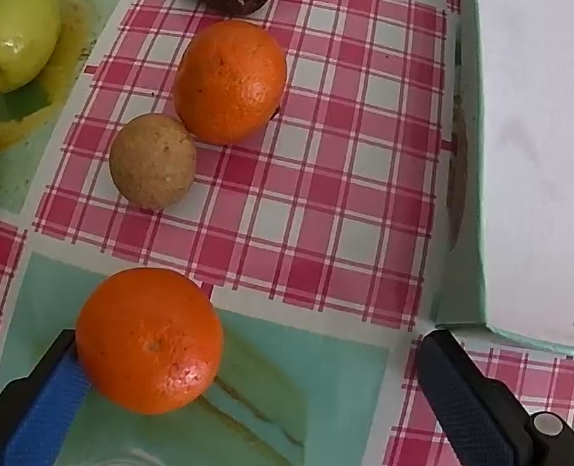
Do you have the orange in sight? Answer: yes
